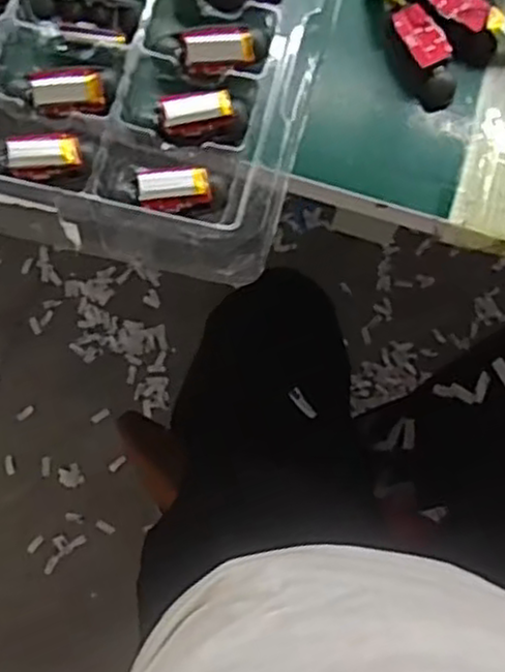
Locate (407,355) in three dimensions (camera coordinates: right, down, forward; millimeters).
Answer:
(231, 29, 1133)

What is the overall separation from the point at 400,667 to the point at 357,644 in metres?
0.025

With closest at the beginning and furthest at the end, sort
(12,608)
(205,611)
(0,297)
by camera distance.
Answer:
(205,611) → (12,608) → (0,297)

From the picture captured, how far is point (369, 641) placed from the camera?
39.8 cm

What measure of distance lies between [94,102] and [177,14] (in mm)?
87

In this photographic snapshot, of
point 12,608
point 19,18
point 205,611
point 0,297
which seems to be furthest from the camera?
point 0,297

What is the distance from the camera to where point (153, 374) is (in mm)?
1122

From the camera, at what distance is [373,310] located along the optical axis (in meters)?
1.164

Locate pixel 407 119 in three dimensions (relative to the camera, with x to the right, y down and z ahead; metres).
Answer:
(0.088, -0.123, 0.431)

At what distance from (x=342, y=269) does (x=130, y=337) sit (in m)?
0.339

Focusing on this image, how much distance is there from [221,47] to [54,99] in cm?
9.2

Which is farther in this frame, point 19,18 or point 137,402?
point 137,402

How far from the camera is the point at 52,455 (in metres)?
1.089

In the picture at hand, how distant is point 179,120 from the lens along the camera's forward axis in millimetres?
395

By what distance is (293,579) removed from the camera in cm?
45.0

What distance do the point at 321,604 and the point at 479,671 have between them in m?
0.090

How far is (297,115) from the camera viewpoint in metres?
0.413

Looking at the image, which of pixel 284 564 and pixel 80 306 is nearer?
pixel 284 564

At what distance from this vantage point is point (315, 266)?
1168mm

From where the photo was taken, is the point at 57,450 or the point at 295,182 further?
the point at 57,450

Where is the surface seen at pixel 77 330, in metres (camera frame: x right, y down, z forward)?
(-0.263, -0.009, 1.130)

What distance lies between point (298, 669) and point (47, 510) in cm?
75.5

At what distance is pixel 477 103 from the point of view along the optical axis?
42.6cm
